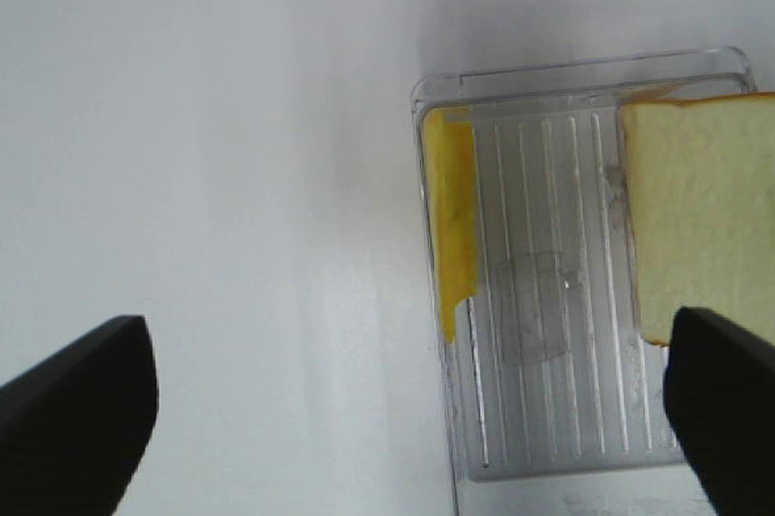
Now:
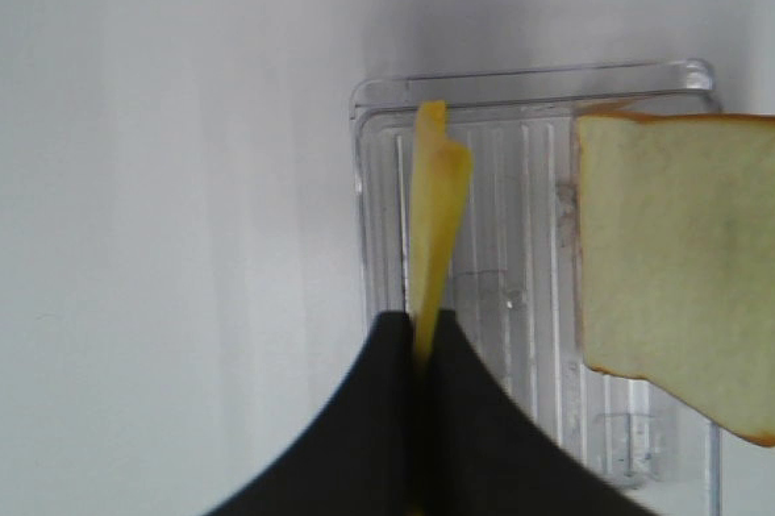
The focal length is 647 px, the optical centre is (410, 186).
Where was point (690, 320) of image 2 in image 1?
[739, 286]
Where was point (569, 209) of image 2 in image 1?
[618, 193]
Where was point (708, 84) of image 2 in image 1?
[742, 69]
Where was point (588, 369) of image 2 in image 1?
[647, 343]
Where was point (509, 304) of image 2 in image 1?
[566, 284]
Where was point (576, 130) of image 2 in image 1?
[621, 118]
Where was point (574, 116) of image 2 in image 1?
[618, 105]
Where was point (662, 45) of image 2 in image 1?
[700, 32]
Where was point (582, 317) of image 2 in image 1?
[637, 294]
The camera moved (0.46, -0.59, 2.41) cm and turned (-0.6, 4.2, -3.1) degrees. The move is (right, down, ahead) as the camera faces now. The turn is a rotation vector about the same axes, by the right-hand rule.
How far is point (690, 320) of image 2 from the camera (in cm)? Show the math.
Match in image 1: (739, 286)
Lens distortion: small
Without the rotation = (739, 286) rotated by (0.6, -4.2, 3.1) degrees = (675, 292)
Disparity in y = 292 − 320 = -28 px
Pixels from centre = 292 − 186 = 106 px
Depth = (focal length × move down − pixels from centre × move ahead) / disparity = (647 × (-0.59) − 106 × 2.41) / (-28) = (-381.73 − 255.46) / (-28) = -637.19 / (-28) = 22.8 cm
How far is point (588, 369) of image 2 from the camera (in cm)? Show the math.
Match in image 1: (647, 343)
Lens distortion: small
Without the rotation = (647, 343) rotated by (0.6, -4.2, 3.1) degrees = (586, 343)
Disparity in y = 343 − 369 = -26 px
Pixels from centre = 343 − 186 = 157 px
Depth = (focal length × move down − pixels from centre × move ahead) / disparity = (647 × (-0.59) − 157 × 2.41) / (-26) = (-381.73 − 378.37) / (-26) = -760.1 / (-26) = 29.2 cm
